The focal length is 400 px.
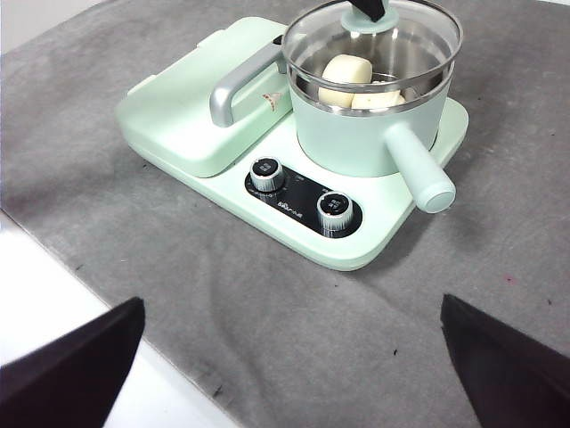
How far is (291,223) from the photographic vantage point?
1.266ft

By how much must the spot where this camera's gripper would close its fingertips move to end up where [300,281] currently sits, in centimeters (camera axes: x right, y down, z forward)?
(0.8, 4.0, 28.4)

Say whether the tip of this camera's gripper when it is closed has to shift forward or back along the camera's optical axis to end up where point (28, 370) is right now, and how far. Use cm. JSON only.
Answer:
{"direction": "back", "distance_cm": 4.2}

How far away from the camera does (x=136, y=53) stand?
2.358 ft

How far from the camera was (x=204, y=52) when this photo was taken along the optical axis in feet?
1.715

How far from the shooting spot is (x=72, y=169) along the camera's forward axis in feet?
1.805

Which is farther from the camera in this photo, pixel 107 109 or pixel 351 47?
pixel 107 109

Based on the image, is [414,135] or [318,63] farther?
[318,63]

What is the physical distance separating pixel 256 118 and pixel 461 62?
1.137 feet

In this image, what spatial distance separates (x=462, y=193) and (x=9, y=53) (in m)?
0.853

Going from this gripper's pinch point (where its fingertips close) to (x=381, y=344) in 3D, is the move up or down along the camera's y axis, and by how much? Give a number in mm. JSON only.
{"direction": "down", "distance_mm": 89}

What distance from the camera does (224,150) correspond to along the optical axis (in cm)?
42.4

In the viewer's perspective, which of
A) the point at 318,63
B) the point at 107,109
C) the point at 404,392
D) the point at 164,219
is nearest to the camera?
the point at 404,392

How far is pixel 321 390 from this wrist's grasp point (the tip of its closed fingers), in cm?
25.3

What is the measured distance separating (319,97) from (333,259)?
0.490 feet

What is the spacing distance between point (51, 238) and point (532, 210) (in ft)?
1.784

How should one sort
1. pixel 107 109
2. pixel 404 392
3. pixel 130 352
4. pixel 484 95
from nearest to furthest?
1. pixel 130 352
2. pixel 404 392
3. pixel 484 95
4. pixel 107 109

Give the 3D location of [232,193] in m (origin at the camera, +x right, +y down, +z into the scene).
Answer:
(-0.063, -0.020, 0.418)

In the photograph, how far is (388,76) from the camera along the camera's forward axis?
42.6 centimetres

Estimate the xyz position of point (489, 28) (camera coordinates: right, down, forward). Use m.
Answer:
(0.313, -0.291, 0.639)

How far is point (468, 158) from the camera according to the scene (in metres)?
0.482

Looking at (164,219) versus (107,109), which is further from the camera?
(107,109)

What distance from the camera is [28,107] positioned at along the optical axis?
2.144ft

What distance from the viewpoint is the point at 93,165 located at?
21.67 inches

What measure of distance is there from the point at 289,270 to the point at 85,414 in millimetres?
326

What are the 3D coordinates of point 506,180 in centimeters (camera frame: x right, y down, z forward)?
(24.2, -3.6, 45.6)

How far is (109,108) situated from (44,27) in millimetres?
352
